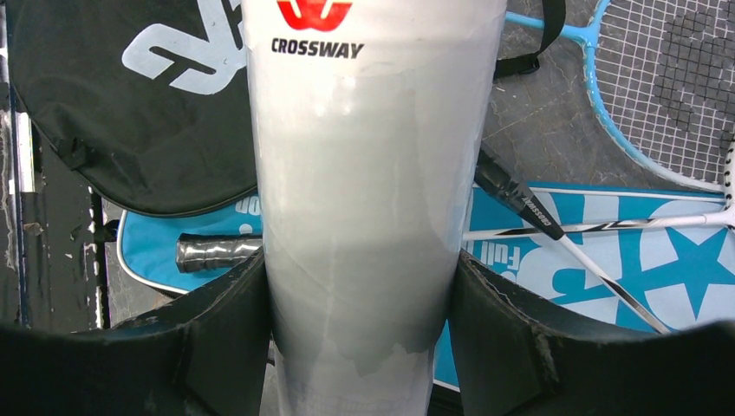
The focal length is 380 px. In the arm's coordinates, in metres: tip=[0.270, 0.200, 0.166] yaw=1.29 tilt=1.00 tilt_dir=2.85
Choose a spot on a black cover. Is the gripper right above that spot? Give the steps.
Black cover: at (152, 136)
Going straight down, the gripper lands at: (361, 251)
Gap right in the picture ≈ -0.155 m
Gap up in the picture ≈ 0.085 m
Picture right, in the arm's axes = (cos(yaw), sin(yaw)) = (cos(1.29), sin(1.29)) = (0.277, 0.961)
Picture up, in the arm's axes = (-sin(yaw), cos(yaw)) = (-0.961, 0.277)
Move = gap right × picture right + gap up × picture up = -0.155 × (0.277, 0.961) + 0.085 × (-0.961, 0.277) = (-0.125, -0.125) m
New position = tip + move = (0.270, 0.200) + (-0.125, -0.125) = (0.145, 0.075) m
Length of the move = √((-0.125)² + (-0.125)²) = 0.177 m
Lined up (within 0.02 m)? 0.177 ≥ 0.02, so no
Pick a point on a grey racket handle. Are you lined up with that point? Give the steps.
Grey racket handle: at (205, 251)
Going straight down, the gripper lands at: (361, 251)
Gap right in the picture ≈ -0.111 m
Gap up in the picture ≈ 0.000 m
Picture right, in the arm's axes = (cos(yaw), sin(yaw)) = (cos(1.29), sin(1.29)) = (0.277, 0.961)
Picture up, in the arm's axes = (-sin(yaw), cos(yaw)) = (-0.961, 0.277)
Move = gap right × picture right + gap up × picture up = -0.111 × (0.277, 0.961) + 0.000 × (-0.961, 0.277) = (-0.031, -0.107) m
New position = tip + move = (0.270, 0.200) + (-0.031, -0.107) = (0.239, 0.093) m
Length of the move = √((-0.031)² + (-0.107)²) = 0.111 m
Lined up (within 0.02 m)? 0.111 ≥ 0.02, so no
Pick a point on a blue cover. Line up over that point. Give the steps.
Blue cover: at (672, 264)
Going straight down, the gripper lands at: (361, 251)
Gap right in the picture ≈ 0.239 m
Gap up in the picture ≈ -0.009 m
Picture right, in the arm's axes = (cos(yaw), sin(yaw)) = (cos(1.29), sin(1.29)) = (0.277, 0.961)
Picture up, in the arm's axes = (-sin(yaw), cos(yaw)) = (-0.961, 0.277)
Move = gap right × picture right + gap up × picture up = 0.239 × (0.277, 0.961) + (-0.009) × (-0.961, 0.277) = (0.075, 0.227) m
New position = tip + move = (0.270, 0.200) + (0.075, 0.227) = (0.345, 0.427) m
Length of the move = √(0.075² + 0.227²) = 0.239 m
Lined up to begin with (within 0.02 m)? 0.239 ≥ 0.02, so no
